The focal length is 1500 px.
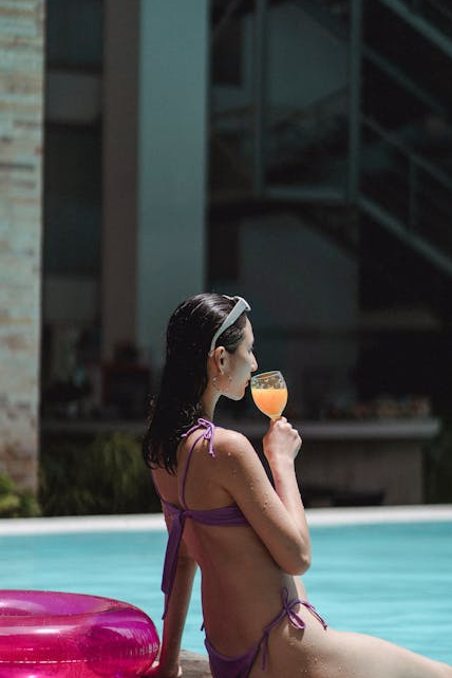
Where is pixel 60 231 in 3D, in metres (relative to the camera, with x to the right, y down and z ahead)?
(-1.48, -0.96, 13.39)

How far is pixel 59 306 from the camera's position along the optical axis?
13.1 meters

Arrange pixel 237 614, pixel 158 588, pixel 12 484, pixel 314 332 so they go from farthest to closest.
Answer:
pixel 314 332, pixel 12 484, pixel 158 588, pixel 237 614

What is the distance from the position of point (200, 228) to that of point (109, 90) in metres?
1.53

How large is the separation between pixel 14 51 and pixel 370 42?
397 centimetres

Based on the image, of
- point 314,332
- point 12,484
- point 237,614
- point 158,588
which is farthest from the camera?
point 314,332

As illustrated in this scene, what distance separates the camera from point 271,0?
46.8 feet

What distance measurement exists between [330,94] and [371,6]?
3.15 feet

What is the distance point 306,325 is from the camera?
47.1 feet

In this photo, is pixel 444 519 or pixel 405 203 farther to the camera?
pixel 405 203

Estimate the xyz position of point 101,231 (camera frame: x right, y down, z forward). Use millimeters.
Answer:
(-1137, -982, 13707)

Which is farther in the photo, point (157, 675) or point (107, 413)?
point (107, 413)

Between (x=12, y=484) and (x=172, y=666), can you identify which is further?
(x=12, y=484)

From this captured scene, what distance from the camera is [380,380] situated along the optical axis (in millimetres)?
14564

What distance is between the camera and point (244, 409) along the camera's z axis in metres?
13.7

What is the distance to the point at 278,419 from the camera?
4.15 metres

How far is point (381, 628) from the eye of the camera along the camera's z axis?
8.05m

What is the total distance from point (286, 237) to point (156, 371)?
6.91ft

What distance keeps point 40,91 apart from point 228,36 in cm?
242

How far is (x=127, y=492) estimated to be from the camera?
1293cm

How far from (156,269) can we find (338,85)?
2700mm

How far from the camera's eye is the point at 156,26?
13871mm

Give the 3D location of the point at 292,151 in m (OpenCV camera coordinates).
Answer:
(0.64, -1.82, 14.54)
